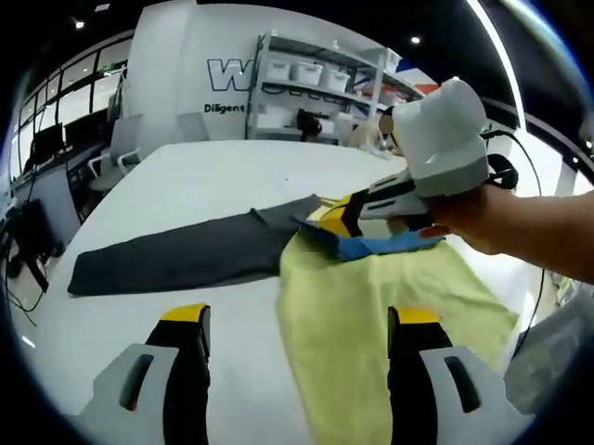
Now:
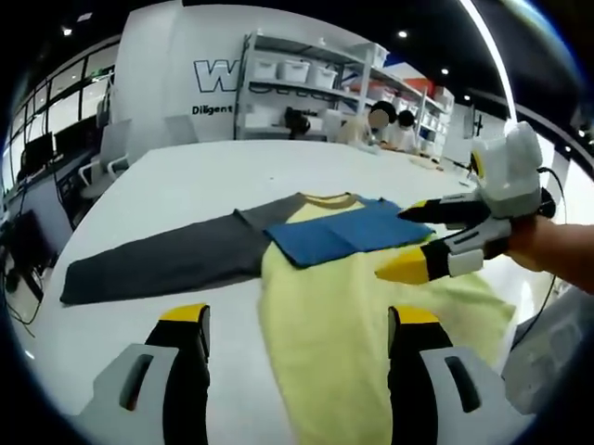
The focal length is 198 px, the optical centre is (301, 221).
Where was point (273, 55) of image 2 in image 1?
[287, 56]
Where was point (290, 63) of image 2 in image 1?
[304, 65]
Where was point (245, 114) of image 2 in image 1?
[257, 114]
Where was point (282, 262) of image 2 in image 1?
[300, 262]
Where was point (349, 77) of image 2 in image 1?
[361, 81]
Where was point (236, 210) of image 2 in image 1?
[252, 209]
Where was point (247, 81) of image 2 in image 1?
[260, 81]
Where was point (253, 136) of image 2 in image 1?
[265, 137]
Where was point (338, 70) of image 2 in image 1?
[350, 74]
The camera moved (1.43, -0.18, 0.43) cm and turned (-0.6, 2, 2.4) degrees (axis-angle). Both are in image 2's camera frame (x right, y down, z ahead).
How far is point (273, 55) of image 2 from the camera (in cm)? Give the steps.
In image 1: (287, 56)
Lens distortion: too large to triangulate
Estimated depth ≈ 189.4 cm
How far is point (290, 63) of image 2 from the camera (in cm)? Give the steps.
In image 1: (304, 65)
Lens distortion: too large to triangulate
Estimated depth ≈ 157.7 cm
